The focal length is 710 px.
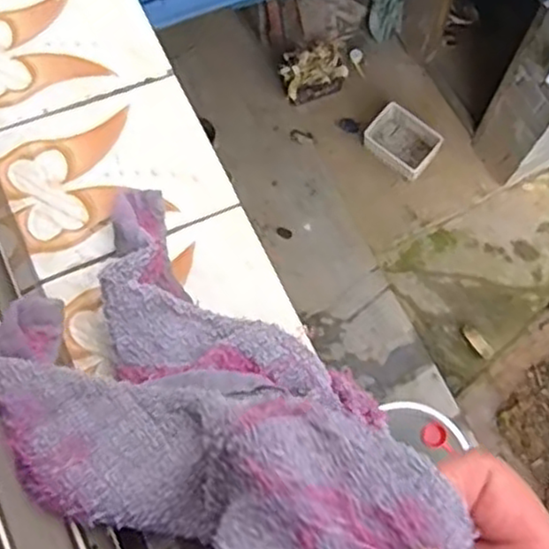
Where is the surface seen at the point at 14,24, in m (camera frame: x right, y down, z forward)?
(-0.164, -0.159, 0.442)

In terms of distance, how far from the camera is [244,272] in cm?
40.4

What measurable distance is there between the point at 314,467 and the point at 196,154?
0.243 m

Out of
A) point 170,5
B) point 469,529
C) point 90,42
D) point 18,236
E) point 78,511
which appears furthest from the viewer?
point 170,5

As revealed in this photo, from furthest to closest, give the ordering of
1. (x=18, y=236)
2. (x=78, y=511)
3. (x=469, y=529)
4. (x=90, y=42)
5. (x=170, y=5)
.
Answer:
(x=170, y=5)
(x=90, y=42)
(x=18, y=236)
(x=78, y=511)
(x=469, y=529)

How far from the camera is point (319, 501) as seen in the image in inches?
8.58

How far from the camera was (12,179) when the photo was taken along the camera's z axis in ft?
1.331

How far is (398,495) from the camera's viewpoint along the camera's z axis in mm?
212

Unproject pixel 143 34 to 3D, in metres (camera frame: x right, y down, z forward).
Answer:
(-0.084, -0.154, 0.445)

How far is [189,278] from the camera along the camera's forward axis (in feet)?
1.310

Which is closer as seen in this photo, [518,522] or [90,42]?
[518,522]

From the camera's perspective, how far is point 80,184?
0.410 meters

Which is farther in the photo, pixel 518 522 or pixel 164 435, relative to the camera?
pixel 164 435

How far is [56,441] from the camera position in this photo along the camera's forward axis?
0.995ft

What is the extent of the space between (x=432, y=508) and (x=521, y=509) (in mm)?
30

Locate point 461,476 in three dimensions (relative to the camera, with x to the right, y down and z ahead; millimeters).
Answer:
(57, 61, 219)

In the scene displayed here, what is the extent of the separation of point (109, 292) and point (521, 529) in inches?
8.79

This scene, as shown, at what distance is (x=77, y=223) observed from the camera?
0.401 metres

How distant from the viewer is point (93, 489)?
0.981 feet

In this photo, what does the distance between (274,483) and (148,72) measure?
0.298 meters

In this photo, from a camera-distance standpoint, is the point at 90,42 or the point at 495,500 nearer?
the point at 495,500

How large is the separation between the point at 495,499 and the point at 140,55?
0.339 meters

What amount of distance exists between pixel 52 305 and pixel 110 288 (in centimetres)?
3.6
